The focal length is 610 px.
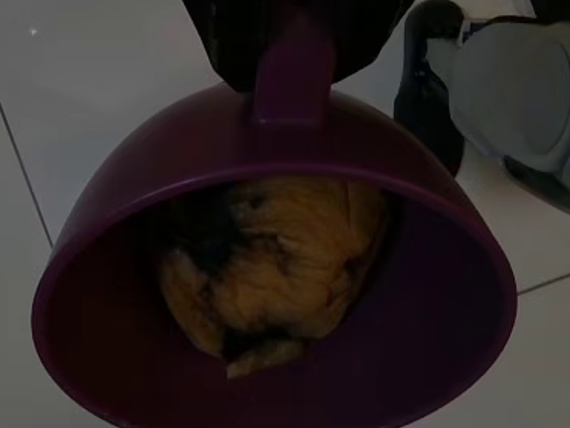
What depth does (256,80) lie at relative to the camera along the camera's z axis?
0.286 feet

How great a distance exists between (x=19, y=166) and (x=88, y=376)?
0.544 metres

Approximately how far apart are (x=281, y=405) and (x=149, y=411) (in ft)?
0.108

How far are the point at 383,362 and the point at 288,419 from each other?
0.027 metres

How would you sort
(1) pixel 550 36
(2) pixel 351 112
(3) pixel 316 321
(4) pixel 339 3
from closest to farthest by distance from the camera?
(4) pixel 339 3
(2) pixel 351 112
(3) pixel 316 321
(1) pixel 550 36

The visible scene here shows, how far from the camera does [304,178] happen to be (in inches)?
4.77

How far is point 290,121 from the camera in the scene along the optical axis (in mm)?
91

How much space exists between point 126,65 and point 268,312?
0.530 meters

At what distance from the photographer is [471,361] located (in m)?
0.138

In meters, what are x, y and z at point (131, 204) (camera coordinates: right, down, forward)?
(-0.024, -0.002, 0.093)

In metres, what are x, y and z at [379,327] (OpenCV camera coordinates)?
(0.023, 0.028, 0.158)

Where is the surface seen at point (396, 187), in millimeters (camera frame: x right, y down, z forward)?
(16, -4, 90)

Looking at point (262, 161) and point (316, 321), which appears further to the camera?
point (316, 321)

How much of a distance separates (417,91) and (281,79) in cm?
53.7

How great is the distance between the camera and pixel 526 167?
0.354 meters

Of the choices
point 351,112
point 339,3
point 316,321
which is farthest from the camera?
point 316,321

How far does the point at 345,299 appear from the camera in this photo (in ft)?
0.451

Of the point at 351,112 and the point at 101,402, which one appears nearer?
the point at 351,112

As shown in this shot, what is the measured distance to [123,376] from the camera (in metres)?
0.146

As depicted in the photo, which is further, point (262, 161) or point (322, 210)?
point (322, 210)

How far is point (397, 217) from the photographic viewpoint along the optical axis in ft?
0.499

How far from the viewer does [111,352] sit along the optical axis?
14.5 cm

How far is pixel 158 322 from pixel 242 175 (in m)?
0.087
